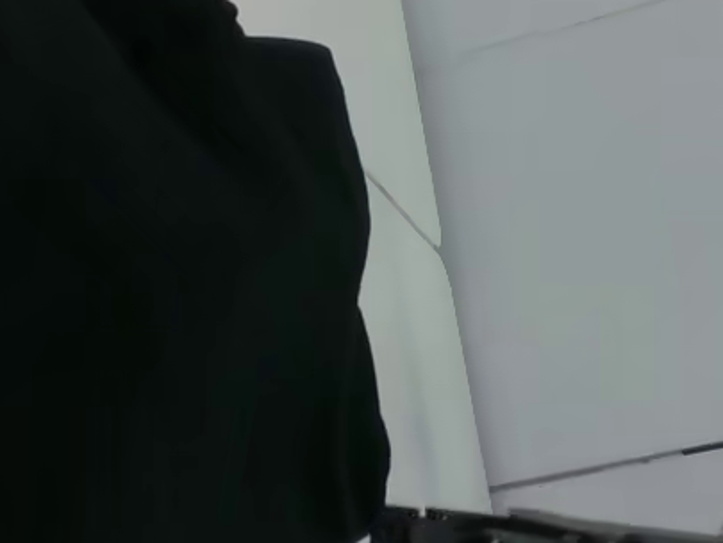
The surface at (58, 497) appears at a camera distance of 262 millimeters.
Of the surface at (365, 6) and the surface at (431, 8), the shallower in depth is the surface at (365, 6).
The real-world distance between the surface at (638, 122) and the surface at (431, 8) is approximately 226 millimeters.
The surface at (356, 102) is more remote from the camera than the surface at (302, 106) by 338 millimeters.
